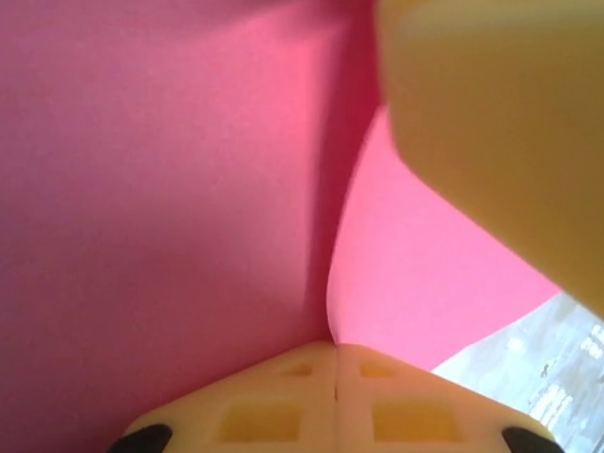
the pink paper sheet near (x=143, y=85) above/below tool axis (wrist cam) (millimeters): up by 55
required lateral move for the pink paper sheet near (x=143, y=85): left
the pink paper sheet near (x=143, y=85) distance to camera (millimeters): 57
